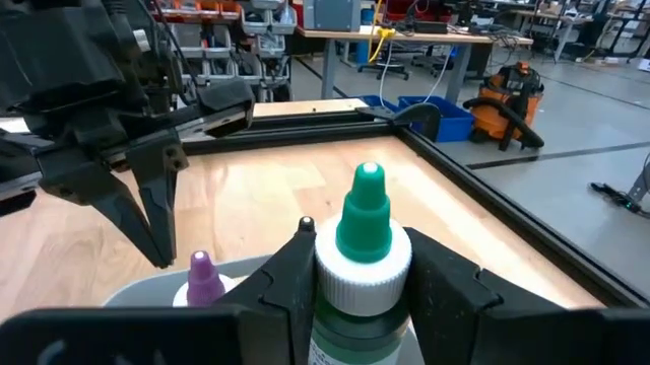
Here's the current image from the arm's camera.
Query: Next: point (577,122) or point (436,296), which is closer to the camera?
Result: point (436,296)
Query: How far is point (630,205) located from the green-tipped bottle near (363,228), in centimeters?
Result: about 258.0 centimetres
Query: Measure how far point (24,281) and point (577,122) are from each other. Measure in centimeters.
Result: about 399.1 centimetres
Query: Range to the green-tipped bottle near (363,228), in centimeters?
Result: about 8.0 centimetres
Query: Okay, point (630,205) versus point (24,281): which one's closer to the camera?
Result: point (24,281)
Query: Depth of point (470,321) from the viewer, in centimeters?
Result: about 6.3 centimetres
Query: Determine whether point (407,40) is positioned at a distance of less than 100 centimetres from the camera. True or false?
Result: false
